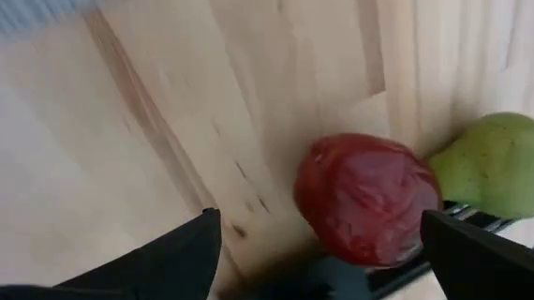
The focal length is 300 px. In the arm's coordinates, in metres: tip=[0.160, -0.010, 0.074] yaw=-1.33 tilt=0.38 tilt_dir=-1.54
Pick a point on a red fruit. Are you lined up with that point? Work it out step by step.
Red fruit: at (368, 201)
Spot straight below the gripper: (260, 140)
Gap right in the image ~ 0.041 m
Gap up in the image ~ -0.018 m
Image right, in the arm's axes = (cos(yaw), sin(yaw)) = (cos(-1.33), sin(-1.33)) = (0.238, -0.971)
Image up, in the arm's axes = (-sin(yaw), cos(yaw)) = (0.971, 0.238)
Move = gap right * image right + gap up * image up = 0.041 * (0.238, -0.971) + (-0.018) * (0.971, 0.238) = (-0.008, -0.044) m
Goal = tip + move = (0.160, -0.010) + (-0.008, -0.044) = (0.152, -0.054) m
Distance to move = sqrt((-0.008)**2 + (-0.044)**2) = 0.045 m
Lined up (within 0.02 m)? 0.045 >= 0.02, so no
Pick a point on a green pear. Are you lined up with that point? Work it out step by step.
Green pear: at (502, 167)
Spot straight below the gripper: (260, 140)
Gap right in the image ~ 0.158 m
Gap up in the image ~ -0.022 m
Image right, in the arm's axes = (cos(yaw), sin(yaw)) = (cos(-1.33), sin(-1.33)) = (0.238, -0.971)
Image up, in the arm's axes = (-sin(yaw), cos(yaw)) = (0.971, 0.238)
Move = gap right * image right + gap up * image up = 0.158 * (0.238, -0.971) + (-0.022) * (0.971, 0.238) = (0.016, -0.159) m
Goal = tip + move = (0.160, -0.010) + (0.016, -0.159) = (0.176, -0.169) m
Distance to move = sqrt(0.016**2 + (-0.159)**2) = 0.160 m
Lined up (within 0.02 m)? 0.160 >= 0.02, so no
